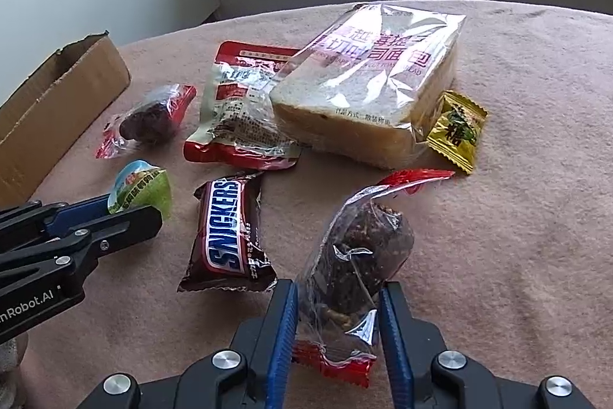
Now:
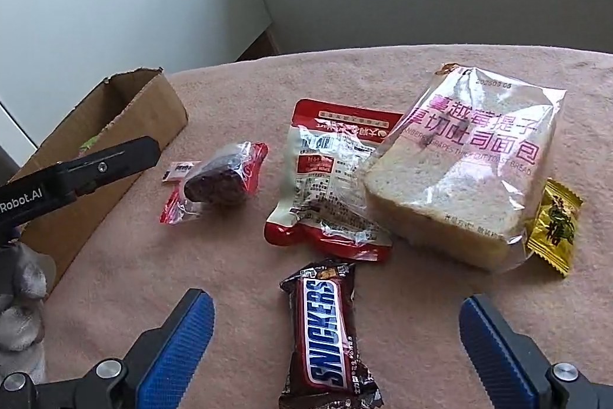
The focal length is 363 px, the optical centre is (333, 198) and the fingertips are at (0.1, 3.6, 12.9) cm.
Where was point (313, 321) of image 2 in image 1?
[215, 211]
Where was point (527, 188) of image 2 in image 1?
[420, 87]
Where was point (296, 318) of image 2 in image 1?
[201, 214]
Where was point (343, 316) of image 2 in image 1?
[245, 208]
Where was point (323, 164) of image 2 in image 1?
[239, 90]
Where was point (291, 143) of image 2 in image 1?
[212, 76]
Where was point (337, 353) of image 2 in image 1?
[234, 236]
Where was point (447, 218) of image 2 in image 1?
[340, 114]
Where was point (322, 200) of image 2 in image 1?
[235, 119]
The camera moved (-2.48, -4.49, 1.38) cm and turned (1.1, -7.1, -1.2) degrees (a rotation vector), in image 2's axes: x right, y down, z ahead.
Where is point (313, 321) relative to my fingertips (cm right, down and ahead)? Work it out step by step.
In image 1: (215, 211)
Lens distortion: small
Without the rotation = (215, 211) rotated by (-1.1, 7.1, 1.2) degrees = (263, 216)
Parallax in y = 216 - 321 = -105 px
Pixels from centre = 216 - 198 = 18 px
Depth = (focal length * move down - pixels from centre * move ahead) / parallax = (363 * (-4.49) - 18 * 1.38) / (-105) = (-1629.87 - 24.84) / (-105) = -1654.71 / (-105) = 15.8 cm
Right of the camera ~ -0.9 cm
Down from the camera ~ 5.5 cm
Offset = (right, down, depth) - fingertips = (-0.9, 5.5, 15.8) - (0.1, 3.6, 12.9) = (-1.0, 1.9, 2.9) cm
If I closed now, would that point be between the fingertips? no
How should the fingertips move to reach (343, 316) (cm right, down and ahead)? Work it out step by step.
In image 1: (245, 208)
Lens distortion: small
Without the rotation = (245, 208) rotated by (-1.1, 7.1, 1.2) degrees = (291, 213)
Parallax in y = 213 - 316 = -103 px
Pixels from centre = 213 - 198 = 15 px
Depth = (focal length * move down - pixels from centre * move ahead) / parallax = (363 * (-4.49) - 15 * 1.38) / (-103) = (-1629.87 - 20.7) / (-103) = -1650.57 / (-103) = 16.0 cm
Right of the camera ~ 0.5 cm
Down from the camera ~ 5.4 cm
Offset = (right, down, depth) - fingertips = (0.5, 5.4, 16.0) - (0.1, 3.6, 12.9) = (0.4, 1.8, 3.1) cm
If I closed now, would that point be between the fingertips? no
